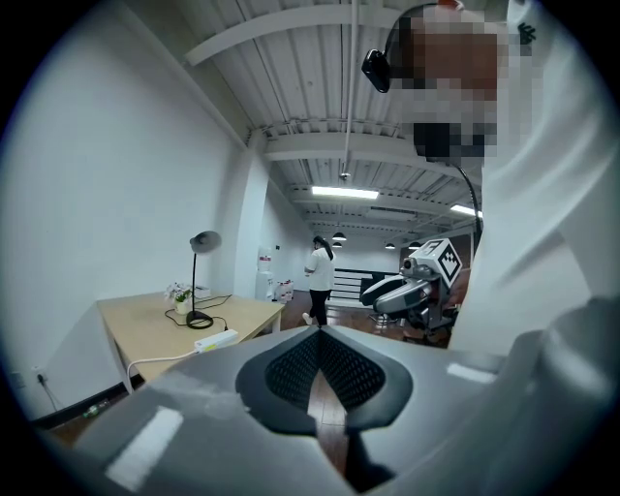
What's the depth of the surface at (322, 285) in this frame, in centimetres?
Looks like 194.5 centimetres.
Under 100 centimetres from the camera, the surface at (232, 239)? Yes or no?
No.
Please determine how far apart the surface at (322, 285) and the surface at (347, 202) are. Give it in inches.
Looks like 91.4 inches.
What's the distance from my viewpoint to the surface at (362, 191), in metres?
Close to 2.266 metres.
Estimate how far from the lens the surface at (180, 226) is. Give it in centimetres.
It's roughly 106.6 centimetres from the lens.
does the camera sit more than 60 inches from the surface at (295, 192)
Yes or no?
Yes.
